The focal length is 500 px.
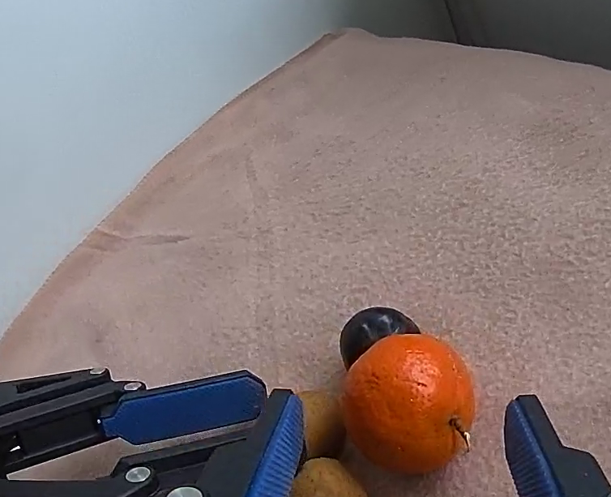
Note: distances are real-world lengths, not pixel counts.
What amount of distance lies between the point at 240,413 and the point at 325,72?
0.250 meters

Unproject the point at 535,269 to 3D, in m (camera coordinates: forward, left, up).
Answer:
(0.163, -0.081, -0.007)

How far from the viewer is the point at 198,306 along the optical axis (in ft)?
0.776

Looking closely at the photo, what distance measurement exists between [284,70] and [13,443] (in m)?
0.312

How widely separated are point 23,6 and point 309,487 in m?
0.304

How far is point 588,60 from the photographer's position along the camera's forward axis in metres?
0.356

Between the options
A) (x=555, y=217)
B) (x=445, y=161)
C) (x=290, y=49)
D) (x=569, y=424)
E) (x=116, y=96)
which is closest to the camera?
(x=569, y=424)

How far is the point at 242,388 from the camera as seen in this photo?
168 millimetres

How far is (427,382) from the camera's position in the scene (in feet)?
0.407

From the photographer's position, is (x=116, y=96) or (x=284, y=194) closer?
(x=284, y=194)

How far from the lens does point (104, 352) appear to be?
0.249m

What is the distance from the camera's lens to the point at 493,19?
415mm

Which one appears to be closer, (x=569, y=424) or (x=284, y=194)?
(x=569, y=424)

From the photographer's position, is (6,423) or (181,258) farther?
(181,258)

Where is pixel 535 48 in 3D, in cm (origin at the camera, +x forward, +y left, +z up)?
(39.8, -20.3, 18.9)

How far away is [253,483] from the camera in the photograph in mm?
84

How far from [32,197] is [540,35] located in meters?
0.426

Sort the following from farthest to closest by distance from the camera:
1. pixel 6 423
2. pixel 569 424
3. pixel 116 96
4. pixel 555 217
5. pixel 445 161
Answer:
pixel 116 96 → pixel 445 161 → pixel 555 217 → pixel 6 423 → pixel 569 424

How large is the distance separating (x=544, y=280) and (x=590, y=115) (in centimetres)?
9.6

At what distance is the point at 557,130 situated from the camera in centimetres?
20.4

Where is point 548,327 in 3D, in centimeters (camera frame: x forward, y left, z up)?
(14.8, -7.9, -2.6)

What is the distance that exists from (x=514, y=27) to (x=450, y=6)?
0.256ft

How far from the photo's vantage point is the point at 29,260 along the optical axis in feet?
1.012
